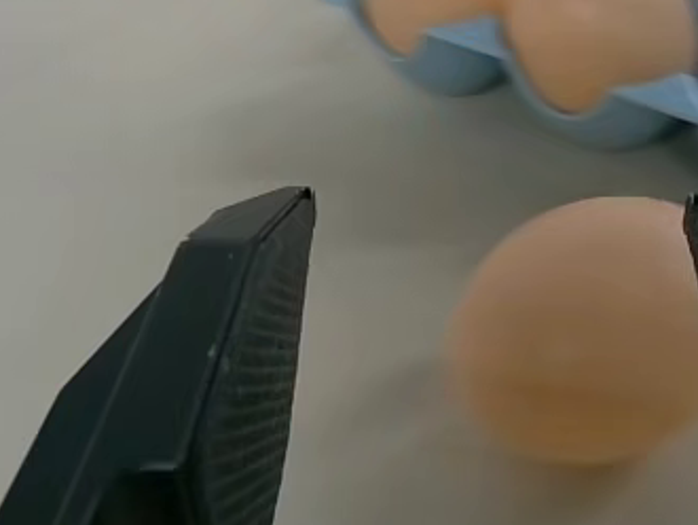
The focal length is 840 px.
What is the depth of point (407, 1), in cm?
19.4
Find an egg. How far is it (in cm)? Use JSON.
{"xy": [578, 337], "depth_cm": 11.5}
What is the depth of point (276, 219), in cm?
8.6
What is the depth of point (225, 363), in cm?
6.6
